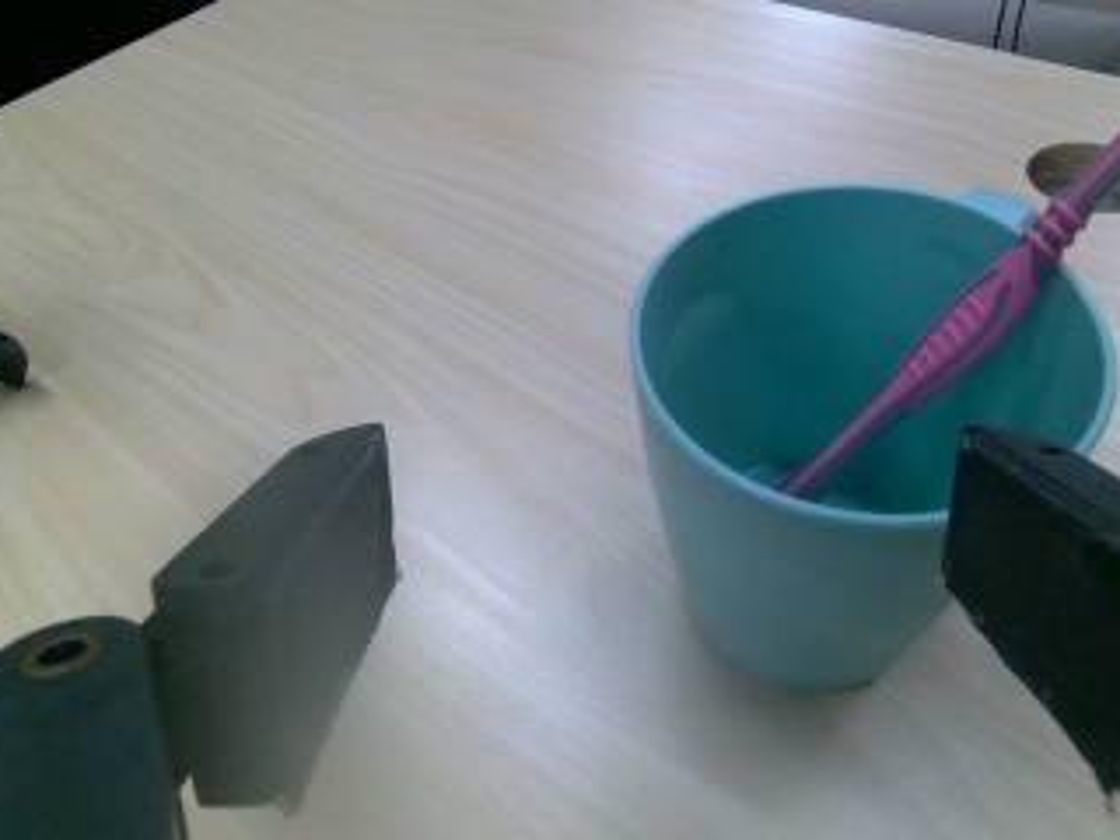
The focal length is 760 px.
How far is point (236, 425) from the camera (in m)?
0.279
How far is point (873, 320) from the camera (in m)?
0.187
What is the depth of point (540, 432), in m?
0.264
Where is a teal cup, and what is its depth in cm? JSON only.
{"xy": [792, 295], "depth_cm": 18.7}
